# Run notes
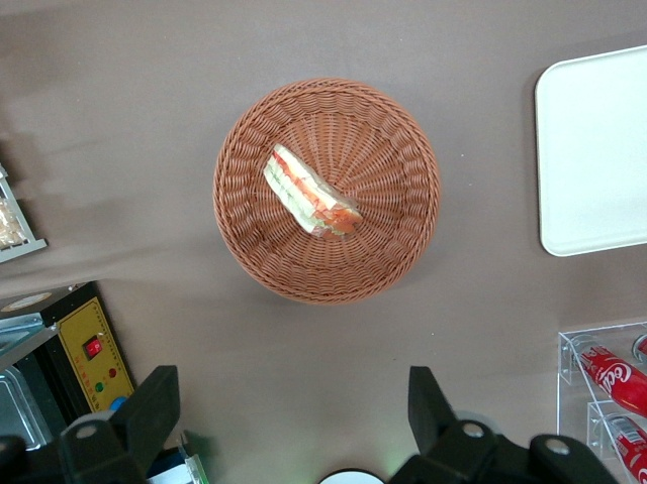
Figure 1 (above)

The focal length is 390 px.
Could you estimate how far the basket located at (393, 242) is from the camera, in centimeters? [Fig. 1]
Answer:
55.0 cm
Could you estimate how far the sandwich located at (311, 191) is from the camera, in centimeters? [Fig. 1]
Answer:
44.9 cm
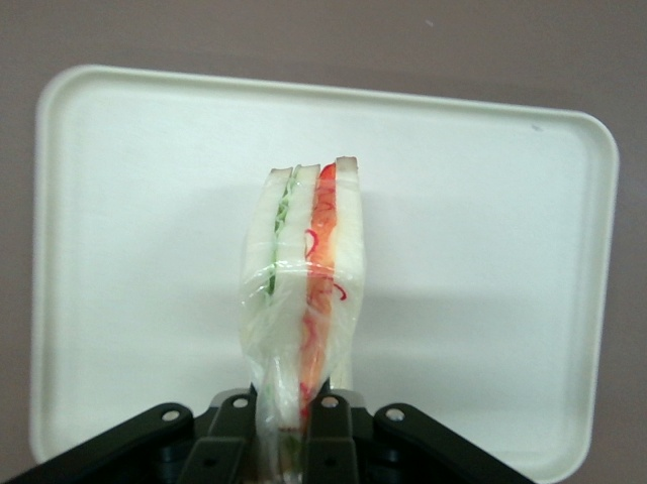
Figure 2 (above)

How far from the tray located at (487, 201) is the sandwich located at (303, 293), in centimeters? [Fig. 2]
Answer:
20.1 cm
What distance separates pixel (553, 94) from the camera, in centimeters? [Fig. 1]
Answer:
51.3 cm
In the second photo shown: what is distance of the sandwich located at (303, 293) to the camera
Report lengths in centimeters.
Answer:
12.5 cm
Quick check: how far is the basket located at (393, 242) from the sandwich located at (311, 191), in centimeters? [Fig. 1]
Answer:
16.1 cm
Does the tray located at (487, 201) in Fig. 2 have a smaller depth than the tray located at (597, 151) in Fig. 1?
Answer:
yep
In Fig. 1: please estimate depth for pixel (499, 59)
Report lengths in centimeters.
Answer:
50.6 cm
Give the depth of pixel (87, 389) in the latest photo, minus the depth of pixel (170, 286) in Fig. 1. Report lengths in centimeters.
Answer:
-34.5 cm
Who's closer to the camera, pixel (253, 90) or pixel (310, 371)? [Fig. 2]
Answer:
pixel (310, 371)
